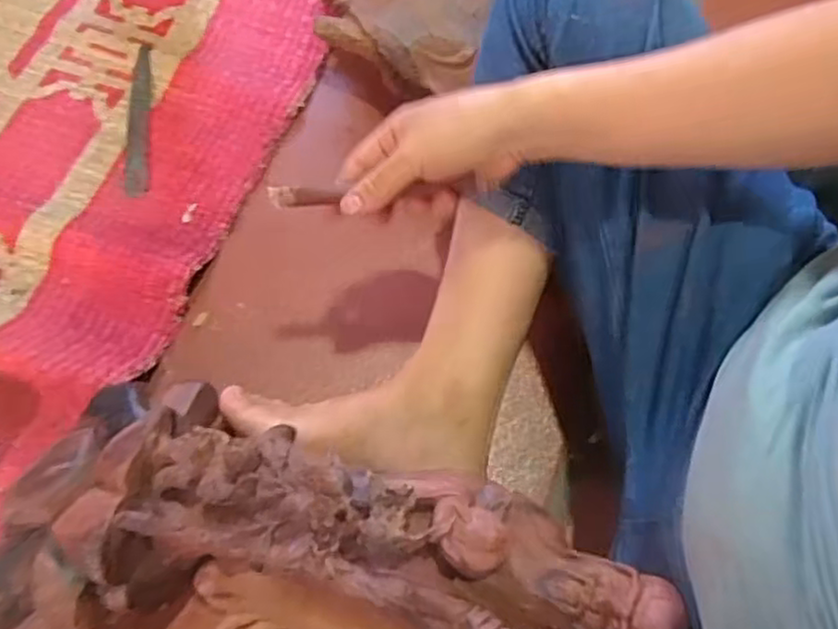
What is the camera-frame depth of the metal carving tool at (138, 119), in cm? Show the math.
Edge pixels: (143, 43), (135, 197)
Physical span across the view ~ 14.8 cm
Span in pixels = sqrt((143 - 135)**2 + (197 - 43)**2) = 154 px
Focal length ~ 710 px
Depth = focal length * physical span / span in pixels = 710 * 14.8 / 154 = 68.2 cm
